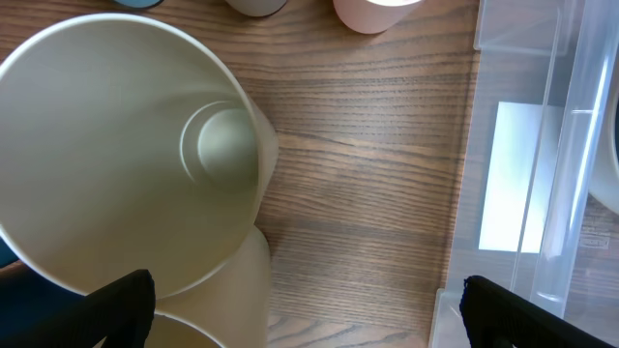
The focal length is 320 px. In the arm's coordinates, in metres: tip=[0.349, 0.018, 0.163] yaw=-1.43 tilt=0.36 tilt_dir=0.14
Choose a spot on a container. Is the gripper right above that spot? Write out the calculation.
Container: pixel (525, 245)
Where the gripper would land: (309, 195)
Offset right in the picture ≈ 0.186 m
Offset up in the picture ≈ -0.041 m
Picture right, in the arm's axes = (cos(yaw), sin(yaw)) = (cos(-1.43), sin(-1.43)) = (0.140, -0.990)
Picture up, in the arm's axes = (-sin(yaw), cos(yaw)) = (0.990, 0.140)
Move = offset right × picture right + offset up × picture up = 0.186 × (0.140, -0.990) + (-0.041) × (0.990, 0.140) = (-0.015, -0.190) m
New position = tip + move = (0.349, 0.018) + (-0.015, -0.190) = (0.334, -0.172) m
Length of the move = √((-0.015)² + (-0.190)²) = 0.191 m
Lined up (within 0.02 m)? 0.191 ≥ 0.02, so no
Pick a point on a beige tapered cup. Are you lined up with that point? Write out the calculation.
Beige tapered cup: pixel (138, 139)
Where the gripper would land: (309, 195)
Offset right in the picture ≈ -0.100 m
Offset up in the picture ≈ 0.045 m
Picture right, in the arm's axes = (cos(yaw), sin(yaw)) = (cos(-1.43), sin(-1.43)) = (0.140, -0.990)
Picture up, in the arm's axes = (-sin(yaw), cos(yaw)) = (0.990, 0.140)
Move = offset right × picture right + offset up × picture up = -0.100 × (0.140, -0.990) + 0.045 × (0.990, 0.140) = (0.031, 0.105) m
New position = tip + move = (0.349, 0.018) + (0.031, 0.105) = (0.380, 0.123) m
Length of the move = √(0.031² + 0.105²) = 0.109 m
Lined up (within 0.02 m)? 0.109 ≥ 0.02, so no
